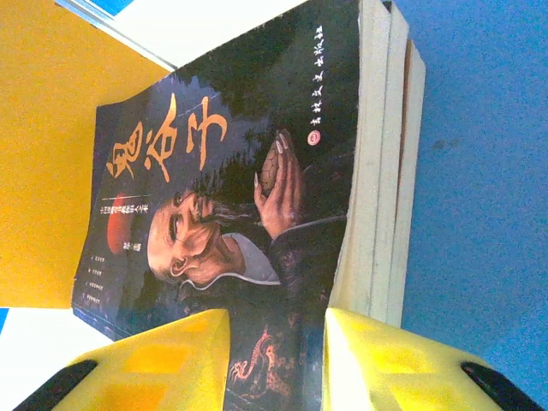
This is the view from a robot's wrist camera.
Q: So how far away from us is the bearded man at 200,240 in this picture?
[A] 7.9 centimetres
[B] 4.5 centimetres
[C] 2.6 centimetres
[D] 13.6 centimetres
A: [D] 13.6 centimetres
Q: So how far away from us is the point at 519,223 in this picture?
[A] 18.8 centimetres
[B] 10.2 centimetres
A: [B] 10.2 centimetres
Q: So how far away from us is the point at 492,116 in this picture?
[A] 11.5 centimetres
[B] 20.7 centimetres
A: [A] 11.5 centimetres
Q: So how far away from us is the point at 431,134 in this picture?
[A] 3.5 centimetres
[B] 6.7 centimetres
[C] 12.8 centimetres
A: [C] 12.8 centimetres
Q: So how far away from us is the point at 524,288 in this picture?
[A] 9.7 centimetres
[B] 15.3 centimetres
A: [A] 9.7 centimetres
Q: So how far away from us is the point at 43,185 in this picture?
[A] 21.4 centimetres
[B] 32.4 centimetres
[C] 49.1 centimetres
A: [A] 21.4 centimetres
